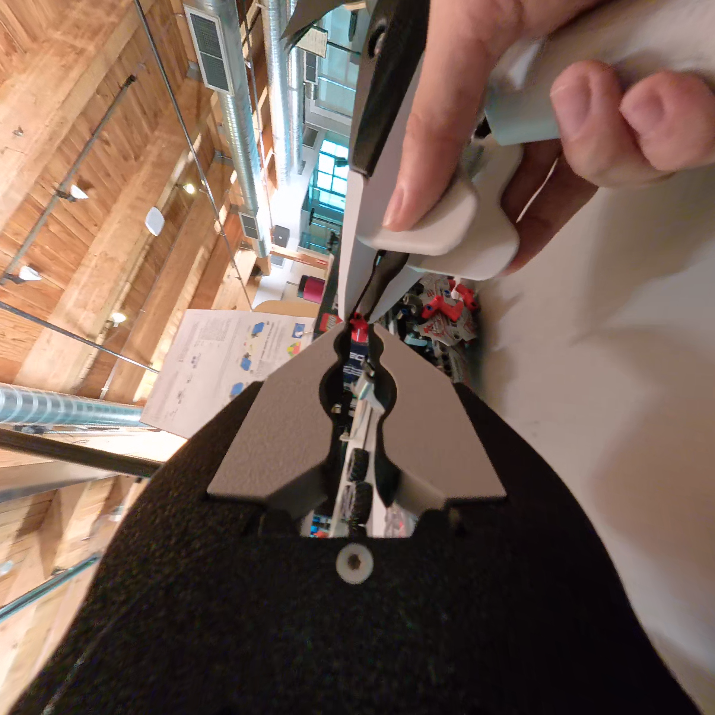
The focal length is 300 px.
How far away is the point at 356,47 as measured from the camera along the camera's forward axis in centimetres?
370.4

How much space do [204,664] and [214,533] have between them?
0.020 meters

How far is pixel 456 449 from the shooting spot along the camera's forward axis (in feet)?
0.245

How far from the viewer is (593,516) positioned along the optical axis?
0.384 feet

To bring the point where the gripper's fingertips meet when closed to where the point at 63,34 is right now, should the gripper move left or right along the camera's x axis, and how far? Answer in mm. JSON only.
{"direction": "left", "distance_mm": 2207}

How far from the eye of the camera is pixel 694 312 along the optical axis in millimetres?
102

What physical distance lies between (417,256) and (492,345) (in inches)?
4.33

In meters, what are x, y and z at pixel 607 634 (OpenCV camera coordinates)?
(0.038, 0.042, 0.045)

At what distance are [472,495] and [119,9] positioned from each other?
4.175 m

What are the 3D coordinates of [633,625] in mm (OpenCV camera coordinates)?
(43, 41, 47)

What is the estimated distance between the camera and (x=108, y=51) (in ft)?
7.864

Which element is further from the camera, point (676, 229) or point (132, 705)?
point (676, 229)

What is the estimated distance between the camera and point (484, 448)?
7.5 cm

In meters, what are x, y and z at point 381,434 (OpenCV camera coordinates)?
(0.006, 0.020, 0.079)

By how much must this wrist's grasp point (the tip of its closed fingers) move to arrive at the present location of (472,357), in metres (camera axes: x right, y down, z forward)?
(0.094, 0.015, 0.093)

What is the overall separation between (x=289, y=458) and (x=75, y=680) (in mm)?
43

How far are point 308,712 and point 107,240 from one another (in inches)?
168.89

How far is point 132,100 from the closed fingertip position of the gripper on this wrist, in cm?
466.2

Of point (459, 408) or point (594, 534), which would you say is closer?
point (594, 534)

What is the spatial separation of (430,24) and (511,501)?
12.5 cm

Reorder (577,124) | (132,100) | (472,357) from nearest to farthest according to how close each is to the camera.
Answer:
(577,124) < (472,357) < (132,100)

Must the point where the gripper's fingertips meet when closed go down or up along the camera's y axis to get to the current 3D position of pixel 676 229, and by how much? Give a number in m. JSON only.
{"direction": "up", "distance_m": 0.035}

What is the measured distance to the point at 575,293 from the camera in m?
0.155

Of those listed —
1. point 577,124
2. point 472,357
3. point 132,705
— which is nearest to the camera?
point 132,705

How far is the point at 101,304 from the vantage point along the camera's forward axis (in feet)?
9.927

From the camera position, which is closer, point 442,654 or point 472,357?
point 442,654

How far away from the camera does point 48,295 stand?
2819mm
